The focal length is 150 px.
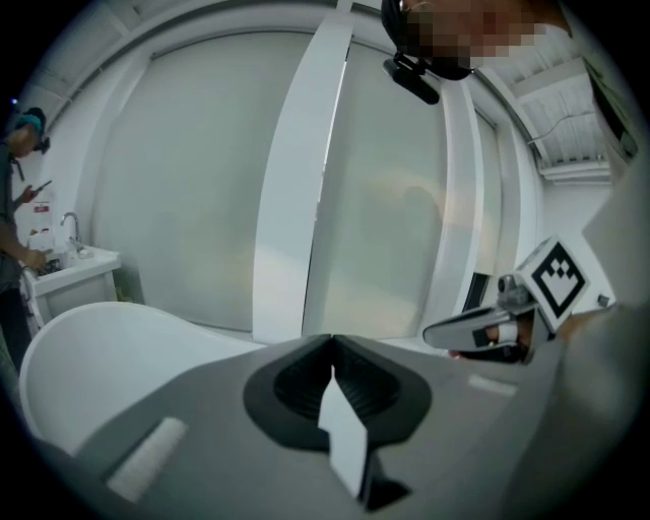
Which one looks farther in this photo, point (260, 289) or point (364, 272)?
point (364, 272)

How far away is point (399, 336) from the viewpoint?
936 millimetres

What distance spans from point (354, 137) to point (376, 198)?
0.347m

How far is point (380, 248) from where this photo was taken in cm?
79.3

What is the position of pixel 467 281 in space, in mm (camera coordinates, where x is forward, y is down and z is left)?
(717, 132, -828)

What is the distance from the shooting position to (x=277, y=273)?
0.547 meters

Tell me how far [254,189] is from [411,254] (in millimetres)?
905

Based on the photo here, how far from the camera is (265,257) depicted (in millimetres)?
529

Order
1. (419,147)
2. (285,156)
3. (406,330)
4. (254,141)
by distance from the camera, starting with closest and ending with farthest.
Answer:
(285,156) < (254,141) < (419,147) < (406,330)

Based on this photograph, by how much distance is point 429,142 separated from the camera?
74.2cm

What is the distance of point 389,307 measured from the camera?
2.854ft

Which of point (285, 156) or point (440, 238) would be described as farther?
point (440, 238)

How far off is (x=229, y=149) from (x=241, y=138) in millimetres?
80

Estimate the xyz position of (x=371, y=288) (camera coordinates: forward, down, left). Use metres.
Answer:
(0.823, 0.164, -0.240)

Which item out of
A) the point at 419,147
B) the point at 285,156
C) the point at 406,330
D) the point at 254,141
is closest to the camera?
the point at 285,156

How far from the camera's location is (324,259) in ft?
2.453

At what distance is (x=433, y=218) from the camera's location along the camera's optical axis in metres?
0.830

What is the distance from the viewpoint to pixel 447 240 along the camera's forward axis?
2.745 ft

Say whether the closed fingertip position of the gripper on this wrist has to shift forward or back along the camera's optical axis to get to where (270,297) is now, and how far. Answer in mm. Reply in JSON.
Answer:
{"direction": "forward", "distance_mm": 447}

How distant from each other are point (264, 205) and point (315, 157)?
25.3 cm

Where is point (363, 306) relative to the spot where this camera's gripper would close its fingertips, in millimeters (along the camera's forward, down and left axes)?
(724, 211, -191)

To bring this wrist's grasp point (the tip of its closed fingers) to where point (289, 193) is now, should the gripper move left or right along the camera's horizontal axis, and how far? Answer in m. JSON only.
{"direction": "left", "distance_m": 0.141}

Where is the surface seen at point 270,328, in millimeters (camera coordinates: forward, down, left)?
(579, 285, 236)

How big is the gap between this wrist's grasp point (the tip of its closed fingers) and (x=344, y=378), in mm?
35

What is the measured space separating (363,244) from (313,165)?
44.4 cm

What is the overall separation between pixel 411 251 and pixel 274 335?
84.3 centimetres

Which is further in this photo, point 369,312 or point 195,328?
point 369,312
